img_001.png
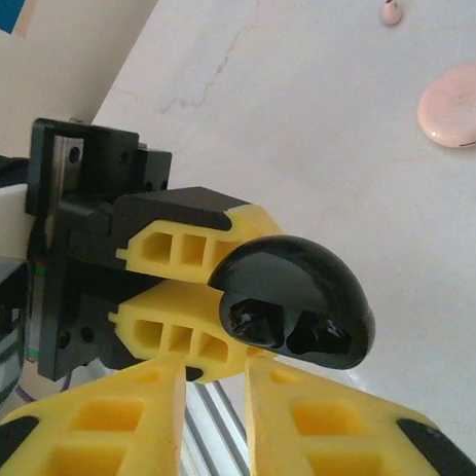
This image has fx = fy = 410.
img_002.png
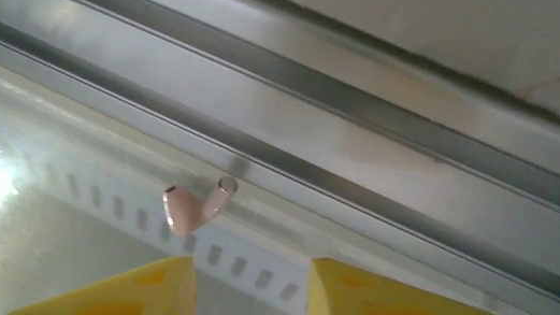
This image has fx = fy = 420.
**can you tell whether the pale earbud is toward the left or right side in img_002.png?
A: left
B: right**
A

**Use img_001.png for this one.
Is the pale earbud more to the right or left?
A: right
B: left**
A

